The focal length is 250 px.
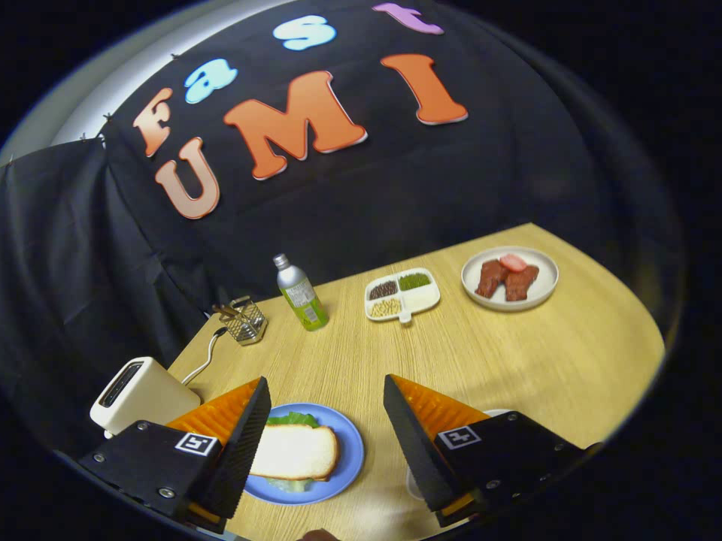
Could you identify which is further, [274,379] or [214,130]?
[214,130]

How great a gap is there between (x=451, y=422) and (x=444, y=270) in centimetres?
52.2

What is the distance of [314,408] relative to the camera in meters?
0.286

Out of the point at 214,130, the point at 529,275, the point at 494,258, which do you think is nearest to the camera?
the point at 529,275

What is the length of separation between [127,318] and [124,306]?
0.063m

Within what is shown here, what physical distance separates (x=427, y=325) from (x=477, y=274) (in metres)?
0.177

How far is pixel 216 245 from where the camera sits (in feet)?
2.760

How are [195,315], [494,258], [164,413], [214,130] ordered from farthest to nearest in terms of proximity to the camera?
[195,315] > [214,130] > [494,258] > [164,413]

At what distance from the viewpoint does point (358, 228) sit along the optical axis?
73.5 cm

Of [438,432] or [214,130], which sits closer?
[438,432]

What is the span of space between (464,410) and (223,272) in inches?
41.68

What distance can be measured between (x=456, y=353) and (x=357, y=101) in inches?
28.20

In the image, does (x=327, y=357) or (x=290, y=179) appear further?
(x=290, y=179)

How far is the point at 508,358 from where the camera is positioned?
11.60 inches

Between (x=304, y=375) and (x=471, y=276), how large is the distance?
40.2 centimetres

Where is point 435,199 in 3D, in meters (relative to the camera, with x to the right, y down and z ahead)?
(0.216, -0.231, 0.659)

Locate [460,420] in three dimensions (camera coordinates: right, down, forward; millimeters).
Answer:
(48, 74, 84)

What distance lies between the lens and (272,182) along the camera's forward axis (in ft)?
2.213

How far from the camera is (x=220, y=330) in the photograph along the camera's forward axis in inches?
25.83

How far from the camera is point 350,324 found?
0.512 metres

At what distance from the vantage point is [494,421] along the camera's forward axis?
70 millimetres

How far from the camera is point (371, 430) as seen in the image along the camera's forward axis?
25.9 centimetres

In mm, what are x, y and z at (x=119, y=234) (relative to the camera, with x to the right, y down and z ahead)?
(-1083, -211, 705)
